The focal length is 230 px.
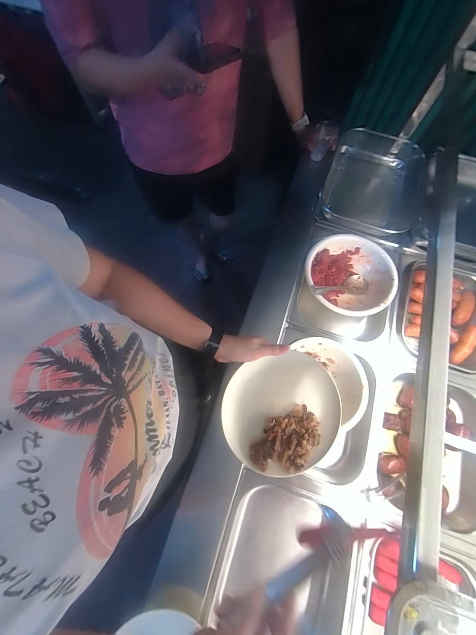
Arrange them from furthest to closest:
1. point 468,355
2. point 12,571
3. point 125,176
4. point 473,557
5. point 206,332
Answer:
point 125,176, point 468,355, point 473,557, point 206,332, point 12,571

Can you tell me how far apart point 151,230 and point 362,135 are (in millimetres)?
1416

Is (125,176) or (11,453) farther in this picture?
(125,176)

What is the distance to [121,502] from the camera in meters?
0.200

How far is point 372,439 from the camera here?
0.552 m

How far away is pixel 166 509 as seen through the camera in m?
0.468

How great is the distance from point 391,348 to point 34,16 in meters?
2.889

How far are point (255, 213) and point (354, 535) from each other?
1.834 m

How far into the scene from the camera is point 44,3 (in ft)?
1.521

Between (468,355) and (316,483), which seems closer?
(316,483)

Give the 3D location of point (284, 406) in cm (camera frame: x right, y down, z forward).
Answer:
(9.0, 17.2, 44.1)

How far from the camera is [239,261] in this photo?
5.112 feet

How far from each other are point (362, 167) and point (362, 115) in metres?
0.168

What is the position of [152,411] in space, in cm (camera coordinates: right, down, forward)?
(-10.3, 11.4, 27.7)

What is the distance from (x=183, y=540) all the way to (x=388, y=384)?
592 millimetres

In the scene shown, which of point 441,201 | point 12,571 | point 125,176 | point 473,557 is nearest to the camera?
point 12,571

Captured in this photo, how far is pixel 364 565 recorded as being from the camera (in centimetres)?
50.4

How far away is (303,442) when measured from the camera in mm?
415

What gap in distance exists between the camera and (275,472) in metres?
0.408

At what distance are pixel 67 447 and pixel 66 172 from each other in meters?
2.124

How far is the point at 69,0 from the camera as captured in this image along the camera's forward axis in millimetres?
447

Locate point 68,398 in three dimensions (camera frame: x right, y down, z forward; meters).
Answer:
(-0.135, 0.064, 0.182)
